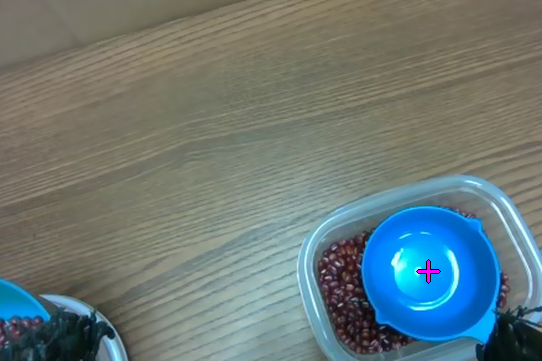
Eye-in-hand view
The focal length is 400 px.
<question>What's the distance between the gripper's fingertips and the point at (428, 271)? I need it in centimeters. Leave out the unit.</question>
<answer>22.0</answer>
